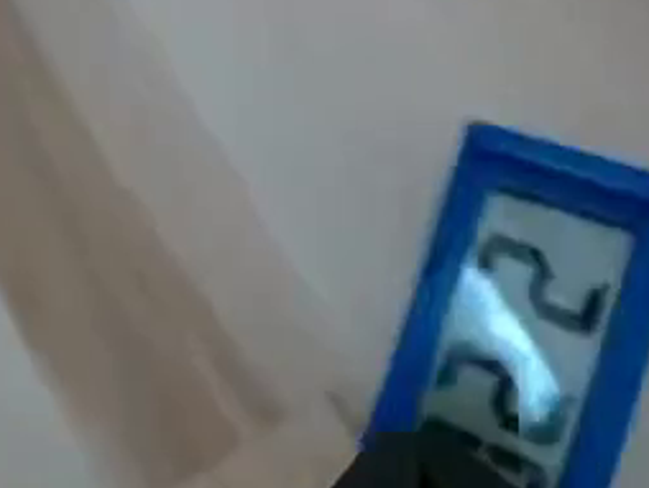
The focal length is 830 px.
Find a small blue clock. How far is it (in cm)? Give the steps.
Location: (530, 328)
Endpoints: (418, 286), (648, 363)
Apparent size = √((648 - 418)² + (363 - 286)²) = 243 px
True size ≈ 3.2 cm
Depth = focal length × true size / apparent size = 830 × 3.2 / 243 = 10.9 cm
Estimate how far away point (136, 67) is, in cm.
14.0
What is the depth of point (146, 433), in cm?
13.1
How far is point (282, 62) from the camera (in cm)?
13.7
